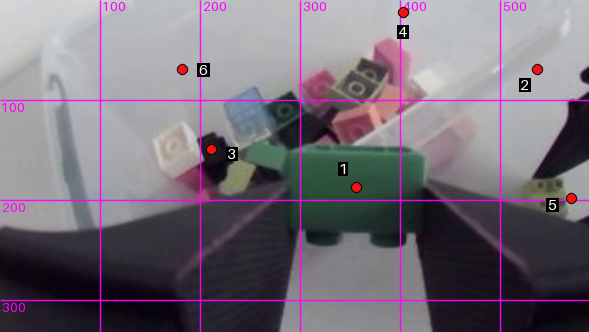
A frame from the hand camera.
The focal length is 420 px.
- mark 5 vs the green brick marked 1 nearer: the green brick marked 1
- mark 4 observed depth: 33.0 centimetres
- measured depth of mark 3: 35.0 centimetres
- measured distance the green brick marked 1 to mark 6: 24.6 centimetres
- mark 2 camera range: 35.4 centimetres
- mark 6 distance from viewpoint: 30.6 centimetres
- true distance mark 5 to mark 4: 21.6 centimetres
